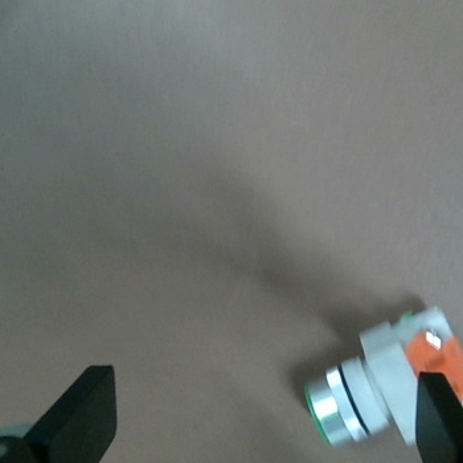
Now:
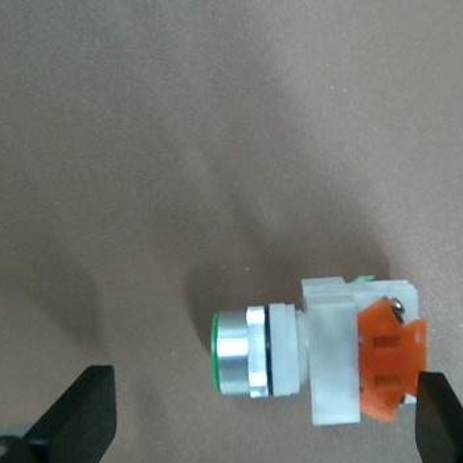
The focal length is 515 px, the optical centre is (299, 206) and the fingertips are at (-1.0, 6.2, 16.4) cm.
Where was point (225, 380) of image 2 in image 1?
[330, 433]
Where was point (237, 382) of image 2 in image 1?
[339, 432]
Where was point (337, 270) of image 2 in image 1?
[383, 317]
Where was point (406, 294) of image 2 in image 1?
[437, 318]
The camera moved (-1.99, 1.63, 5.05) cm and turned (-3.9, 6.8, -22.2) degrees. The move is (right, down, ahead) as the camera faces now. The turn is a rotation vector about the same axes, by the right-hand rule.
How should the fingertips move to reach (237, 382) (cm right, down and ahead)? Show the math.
Match in image 1: (339, 432)
Lens distortion: small
With the camera's turn undone = (339, 432) rotated by (3.9, -6.8, 22.2) degrees = (199, 380)
Disparity in x = 199 − 237 = -38 px
Pixels from centre = 199 − 299 = -100 px
Depth = (focal length × move right − pixels from centre × move ahead) / disparity = (515 × (-1.99) − (-100) × 5.05) / (-38) = (-1024.85 − (-505)) / (-38) = -519.85 / (-38) = 13.7 cm
Right of the camera = (x − centre x) × depth / focal length = (237 − 299) × 13.7 / 515 = -1.6 cm
Down from the camera = (y − centre y) × depth / focal length = (382 − 206) × 13.7 / 515 = 4.7 cm
From the fingertips = (right, down, depth) − fingertips = (-1.6, 4.7, 13.7) − (-1.0, 6.2, 16.4) = (-0.6, -1.5, -2.7) cm
If I closed now, would that point be between the fingertips? maybe
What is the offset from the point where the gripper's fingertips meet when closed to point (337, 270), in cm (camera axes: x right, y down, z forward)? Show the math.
Match in image 1: (383, 317)
Lens distortion: small
With the camera's turn undone = (383, 317) rotated by (3.9, -6.8, 22.2) degrees = (282, 292)
Disparity in x = 282 − 337 = -55 px
Pixels from centre = 282 − 299 = -17 px
Depth = (focal length × move right − pixels from centre × move ahead) / disparity = (515 × (-1.99) − (-17) × 5.05) / (-55) = (-1024.85 − (-85.85)) / (-55) = -939 / (-55) = 17.1 cm
Right of the camera = (x − centre x) × depth / focal length = (337 − 299) × 17.1 / 515 = 1.3 cm
Down from the camera = (y − centre y) × depth / focal length = (270 − 206) × 17.1 / 515 = 2.1 cm
From the fingertips = (right, down, depth) − fingertips = (1.3, 2.1, 17.1) − (-1.0, 6.2, 16.4) = (2.3, -4.1, 0.7) cm
If I closed now, would that point be between the fingertips? no
